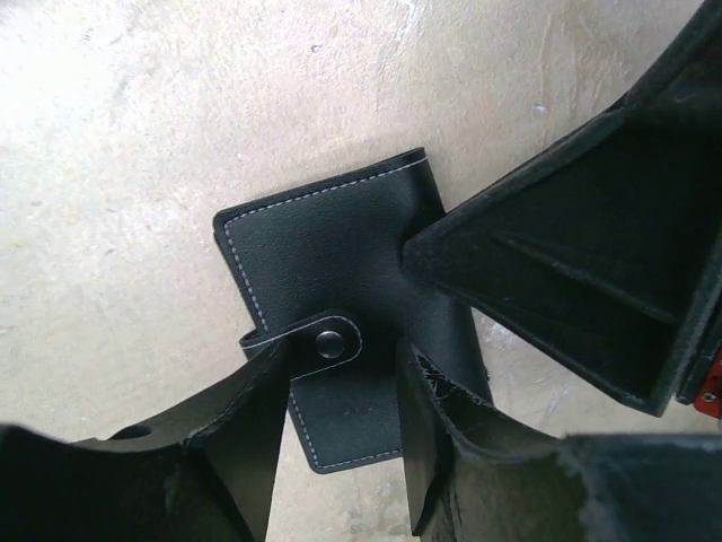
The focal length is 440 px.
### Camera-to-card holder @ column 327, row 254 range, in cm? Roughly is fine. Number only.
15

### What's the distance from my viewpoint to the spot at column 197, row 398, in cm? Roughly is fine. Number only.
9

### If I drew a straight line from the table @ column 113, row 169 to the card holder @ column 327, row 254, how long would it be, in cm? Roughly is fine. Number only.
8

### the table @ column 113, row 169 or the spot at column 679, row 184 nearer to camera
spot at column 679, row 184

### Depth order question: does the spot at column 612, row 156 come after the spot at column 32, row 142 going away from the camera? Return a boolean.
false

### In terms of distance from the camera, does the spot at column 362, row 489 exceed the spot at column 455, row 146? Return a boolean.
true

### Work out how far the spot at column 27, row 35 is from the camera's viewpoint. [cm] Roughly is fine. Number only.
14

